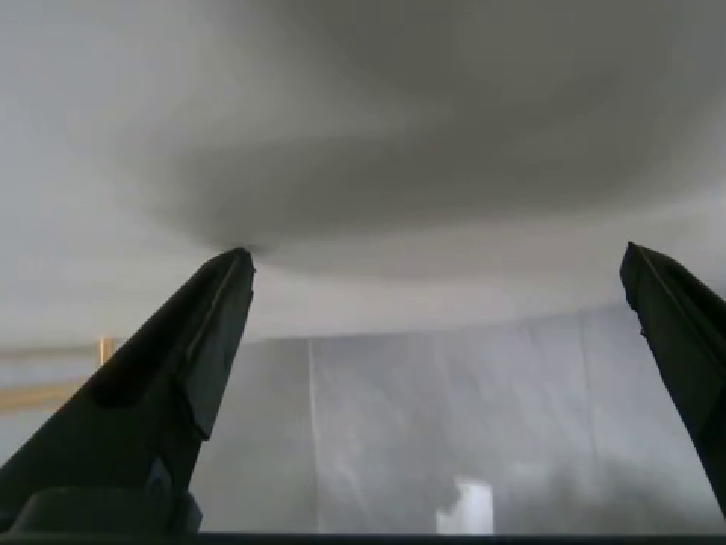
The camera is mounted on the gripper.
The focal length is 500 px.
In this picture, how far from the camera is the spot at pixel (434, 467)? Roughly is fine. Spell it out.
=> eighty-four centimetres
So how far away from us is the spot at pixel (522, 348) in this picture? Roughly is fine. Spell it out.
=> seventy-four centimetres
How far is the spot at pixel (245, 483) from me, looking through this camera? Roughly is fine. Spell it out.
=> eighty-seven centimetres
